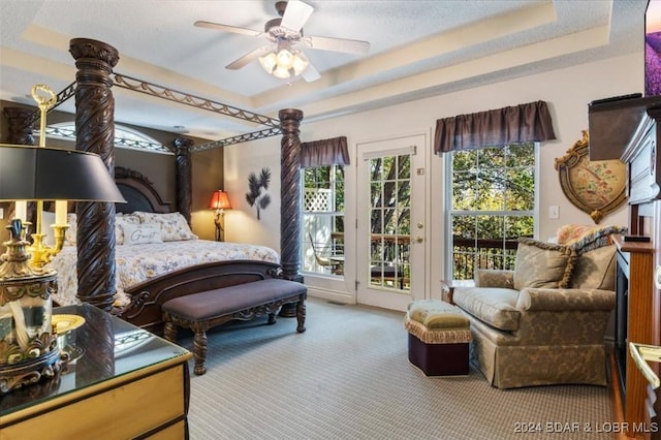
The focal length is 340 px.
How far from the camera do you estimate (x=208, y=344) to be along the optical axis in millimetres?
3113

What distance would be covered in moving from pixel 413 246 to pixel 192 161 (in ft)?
12.9

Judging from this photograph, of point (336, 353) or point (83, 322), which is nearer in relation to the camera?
point (83, 322)

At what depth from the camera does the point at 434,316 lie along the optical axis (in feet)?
8.11

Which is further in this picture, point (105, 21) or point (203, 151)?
point (203, 151)

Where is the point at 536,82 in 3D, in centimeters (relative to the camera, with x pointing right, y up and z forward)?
(195, 131, 327)

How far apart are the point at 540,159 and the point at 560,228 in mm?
697

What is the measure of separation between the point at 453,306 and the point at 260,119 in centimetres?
271

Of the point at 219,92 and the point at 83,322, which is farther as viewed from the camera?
the point at 219,92

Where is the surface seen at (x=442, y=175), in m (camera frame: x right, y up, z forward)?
(1.25, 0.50, 3.84)

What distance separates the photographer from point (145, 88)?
8.97 feet

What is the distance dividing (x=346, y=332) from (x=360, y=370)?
835mm

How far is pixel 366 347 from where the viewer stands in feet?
9.85

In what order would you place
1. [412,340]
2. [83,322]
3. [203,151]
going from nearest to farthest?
[83,322], [412,340], [203,151]

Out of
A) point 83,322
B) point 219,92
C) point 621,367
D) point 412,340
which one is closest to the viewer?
point 83,322

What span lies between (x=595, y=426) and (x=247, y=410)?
1950mm

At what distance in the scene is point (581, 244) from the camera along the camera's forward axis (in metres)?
2.53

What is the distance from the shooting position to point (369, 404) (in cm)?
212

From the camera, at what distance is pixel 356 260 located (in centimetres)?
455

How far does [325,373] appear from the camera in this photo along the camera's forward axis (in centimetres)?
251

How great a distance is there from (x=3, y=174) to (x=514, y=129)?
3634 mm

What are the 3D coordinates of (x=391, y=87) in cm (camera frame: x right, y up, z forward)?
(69, 149, 387)

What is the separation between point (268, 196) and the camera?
550 cm
